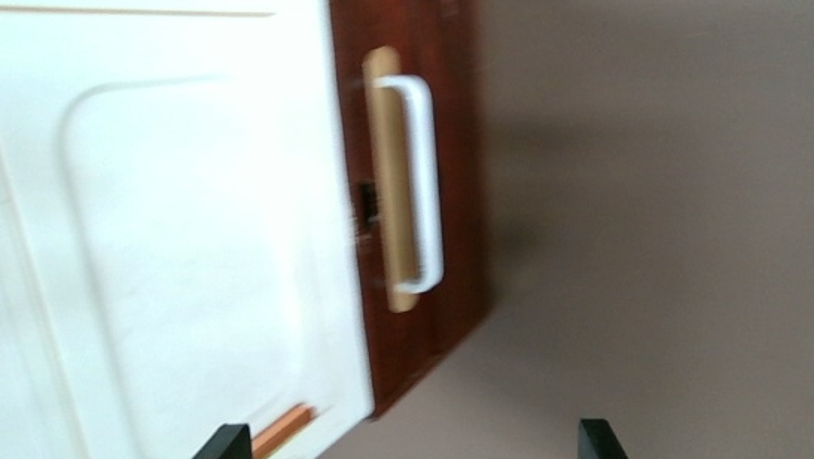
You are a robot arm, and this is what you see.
In my own camera frame, to point at the white handle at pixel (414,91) I have to go up.
By my estimate, the white handle is 41.7 centimetres from the camera.
